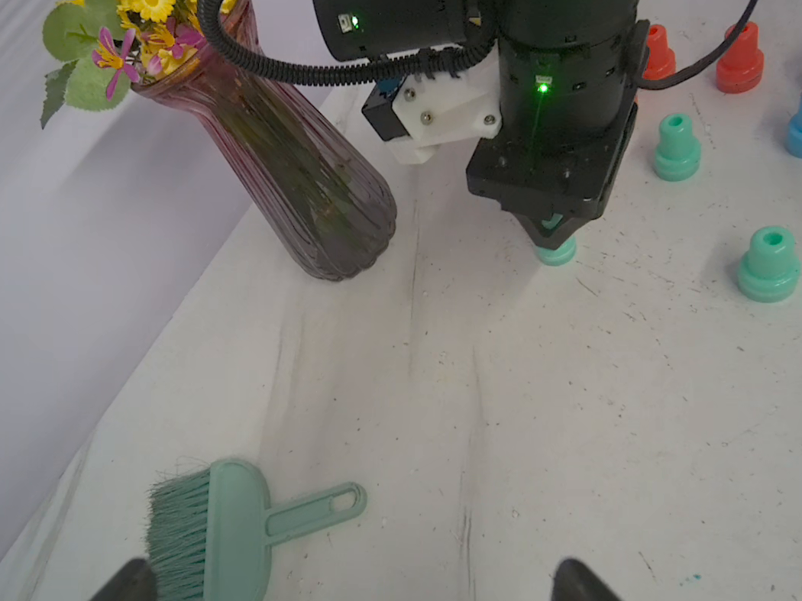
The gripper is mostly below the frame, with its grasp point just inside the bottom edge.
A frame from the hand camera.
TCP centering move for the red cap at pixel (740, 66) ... 10 inches right and 2 inches up
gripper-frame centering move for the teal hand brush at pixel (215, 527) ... 4 inches left and 9 inches down
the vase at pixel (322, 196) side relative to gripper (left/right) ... Left
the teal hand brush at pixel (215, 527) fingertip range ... 13 inches
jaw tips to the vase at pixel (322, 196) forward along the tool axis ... 13 inches
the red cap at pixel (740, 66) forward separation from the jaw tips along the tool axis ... 12 inches
